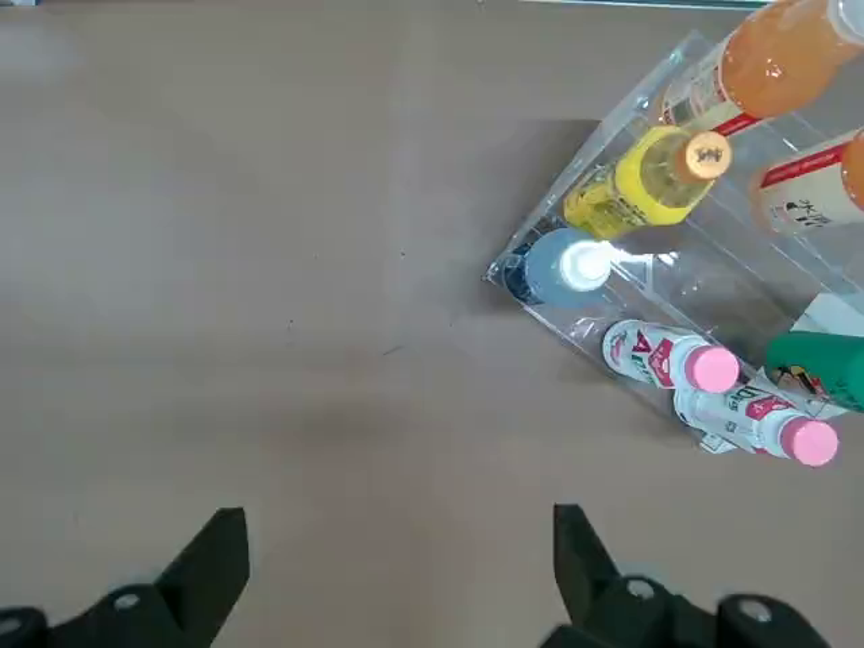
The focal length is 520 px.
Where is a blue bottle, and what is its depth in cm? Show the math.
Pixel: (556, 270)
Opposite edges: (556, 230), (556, 305)
Apparent size = 305 − 230 = 75 px
Physical size ≈ 6.4 cm
Depth = focal length × physical size / apparent size = 520 × 6.4 / 75 = 44.4 cm
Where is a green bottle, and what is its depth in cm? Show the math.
Pixel: (817, 365)
Opposite edges: (813, 397), (820, 334)
Apparent size = √((820 − 813)² + (397 − 334)²) = 63 px
Physical size ≈ 6.2 cm
Depth = focal length × physical size / apparent size = 520 × 6.2 / 63 = 51.2 cm
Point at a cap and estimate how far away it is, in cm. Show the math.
Pixel: (712, 370)
Opposite edges: (685, 368), (739, 368)
Apparent size = 739 − 685 = 54 px
Physical size ≈ 4.3 cm
Depth = focal length × physical size / apparent size = 520 × 4.3 / 54 = 41.4 cm
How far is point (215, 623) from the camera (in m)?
0.122
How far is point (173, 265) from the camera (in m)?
0.617
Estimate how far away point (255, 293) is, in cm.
62.2
